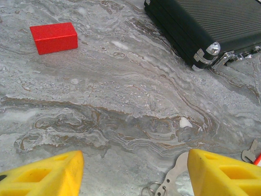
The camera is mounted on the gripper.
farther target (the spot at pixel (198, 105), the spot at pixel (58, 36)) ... the spot at pixel (198, 105)
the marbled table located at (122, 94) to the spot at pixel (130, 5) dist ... 24.4 cm
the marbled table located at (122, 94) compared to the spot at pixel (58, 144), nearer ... the spot at pixel (58, 144)
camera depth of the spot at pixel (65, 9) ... 31.3 cm
